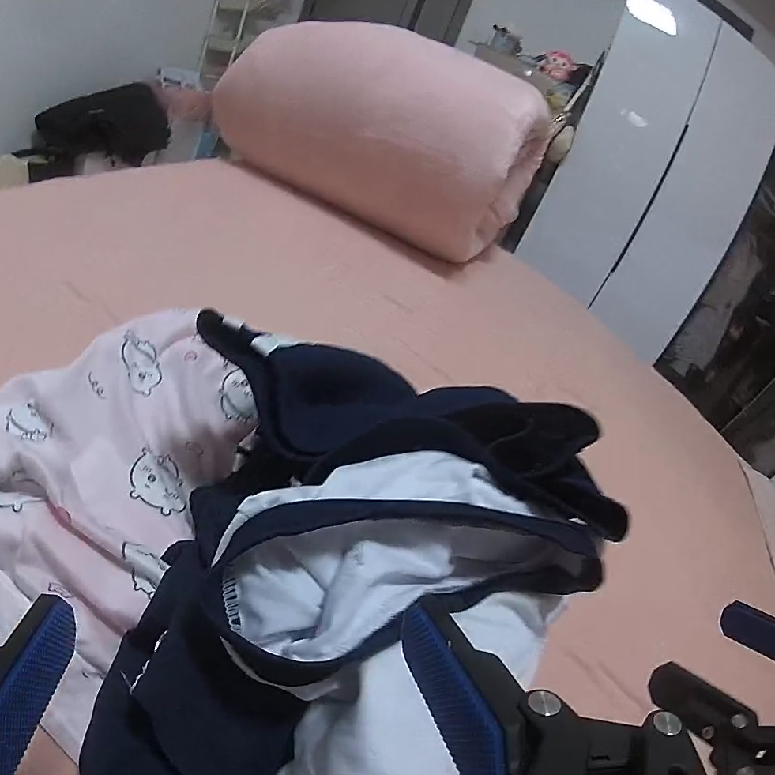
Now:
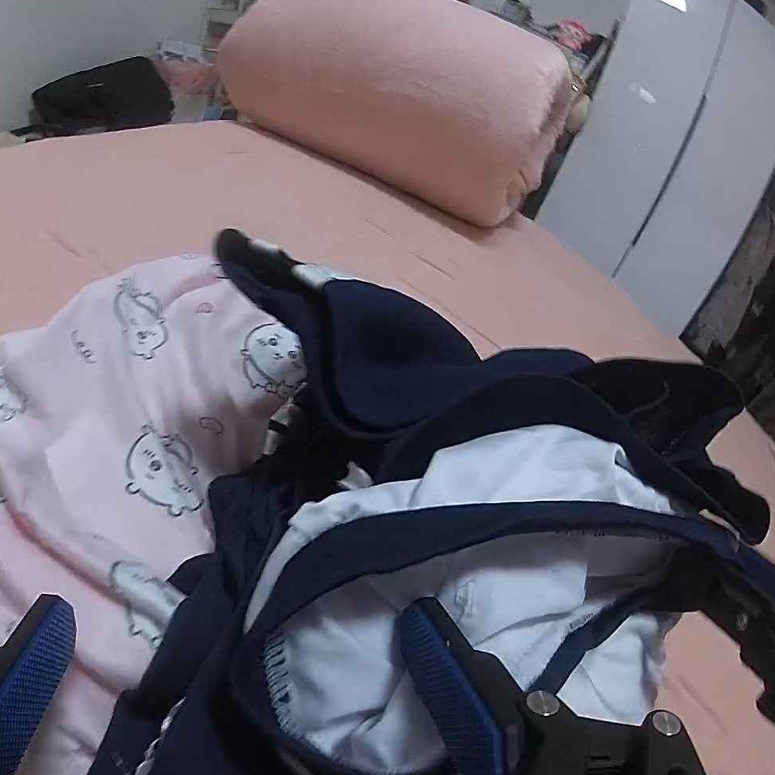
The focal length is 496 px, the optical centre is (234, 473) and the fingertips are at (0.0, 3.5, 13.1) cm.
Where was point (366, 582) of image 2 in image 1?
[282, 544]
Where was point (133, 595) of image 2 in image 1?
[137, 563]
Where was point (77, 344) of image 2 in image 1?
[92, 383]
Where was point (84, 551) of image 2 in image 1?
[104, 534]
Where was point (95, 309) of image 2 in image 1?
[106, 355]
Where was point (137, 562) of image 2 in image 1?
[138, 543]
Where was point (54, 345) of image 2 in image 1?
[74, 383]
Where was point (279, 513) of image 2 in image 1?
[235, 507]
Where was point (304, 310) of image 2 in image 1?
[259, 370]
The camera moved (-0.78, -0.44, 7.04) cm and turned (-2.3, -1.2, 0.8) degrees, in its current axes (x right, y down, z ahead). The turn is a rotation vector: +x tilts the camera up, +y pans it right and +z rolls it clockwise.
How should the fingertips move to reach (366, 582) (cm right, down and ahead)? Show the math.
Same point in image 1: (282, 544)
Lens distortion: small
Without the rotation = (282, 544) rotated by (2.3, 1.2, -0.8) degrees = (293, 523)
Parallax in x = 293 − 366 = -73 px
Pixels from centre = 293 − 234 = 59 px
Depth = (focal length × move right − pixels from centre × move ahead) / parallax = (496 × (-0.78) − 59 × 7.04) / (-73) = (-386.88 − 415.36) / (-73) = -802.24 / (-73) = 11.0 cm
Right of the camera ≈ 3.1 cm
Down from the camera ≈ 2.5 cm
Offset = (right, down, depth) − fingertips = (3.1, 2.5, 11.0) − (0.0, 3.5, 13.1) = (3.1, -1.0, -2.1) cm
Is that point where the fingertips would close? maybe
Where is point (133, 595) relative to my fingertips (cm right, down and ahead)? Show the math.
Same point in image 1: (137, 563)
Lens distortion: small
Without the rotation = (137, 563) rotated by (2.3, 1.2, -0.8) degrees = (149, 544)
Parallax in y = 544 − 595 = -51 px
Pixels from centre = 544 − 473 = 71 px
Depth = (focal length × move down − pixels from centre × move ahead) / parallax = (496 × (-0.44) − 71 × 7.04) / (-51) = (-218.24 − 499.84) / (-51) = -718.08 / (-51) = 14.1 cm
Right of the camera ≈ -3.0 cm
Down from the camera ≈ 3.6 cm
Offset = (right, down, depth) − fingertips = (-3.0, 3.6, 14.1) − (0.0, 3.5, 13.1) = (-3.0, 0.1, 1.0) cm
Is that point where the fingertips would close? maybe
